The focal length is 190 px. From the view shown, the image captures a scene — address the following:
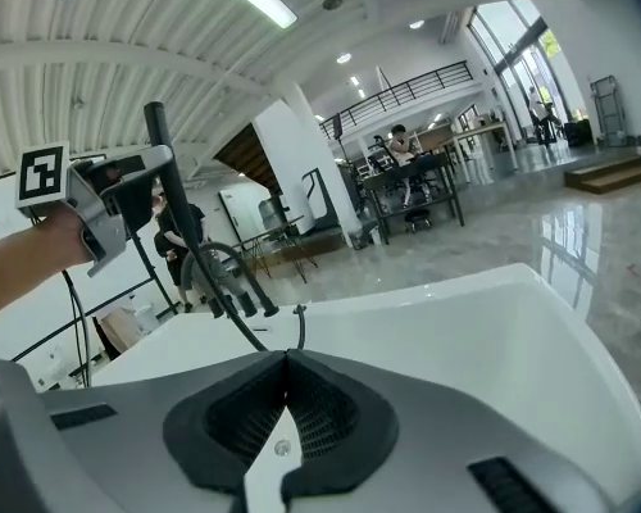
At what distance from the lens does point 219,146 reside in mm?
3272

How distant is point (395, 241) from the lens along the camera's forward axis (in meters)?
2.530

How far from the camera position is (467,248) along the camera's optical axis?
1655 mm

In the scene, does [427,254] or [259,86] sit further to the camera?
[259,86]

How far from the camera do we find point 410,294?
0.461m

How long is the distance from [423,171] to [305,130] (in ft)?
5.805

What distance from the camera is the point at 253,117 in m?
2.851

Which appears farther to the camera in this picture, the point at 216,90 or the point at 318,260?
the point at 318,260

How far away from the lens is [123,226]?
0.503ft

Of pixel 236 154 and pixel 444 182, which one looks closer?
pixel 444 182

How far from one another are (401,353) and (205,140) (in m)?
4.511

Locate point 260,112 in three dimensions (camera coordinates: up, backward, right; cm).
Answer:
(254.8, -281.2, -95.8)

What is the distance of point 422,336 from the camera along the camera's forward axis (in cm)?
43.4

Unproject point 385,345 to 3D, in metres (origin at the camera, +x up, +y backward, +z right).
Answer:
(-0.225, -0.470, 0.170)

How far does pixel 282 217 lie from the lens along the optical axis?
4.547m

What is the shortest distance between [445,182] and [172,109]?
3888 mm

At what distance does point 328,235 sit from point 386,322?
277.8 cm

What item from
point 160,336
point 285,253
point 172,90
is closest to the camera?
point 160,336

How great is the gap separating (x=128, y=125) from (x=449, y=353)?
12.037 feet

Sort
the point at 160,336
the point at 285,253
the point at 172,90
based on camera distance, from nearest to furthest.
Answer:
the point at 160,336 < the point at 172,90 < the point at 285,253

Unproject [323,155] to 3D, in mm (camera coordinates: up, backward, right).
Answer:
(1486, -2693, 81)

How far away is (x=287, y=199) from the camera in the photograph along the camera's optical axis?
10.996 ft

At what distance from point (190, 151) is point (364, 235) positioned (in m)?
3.574
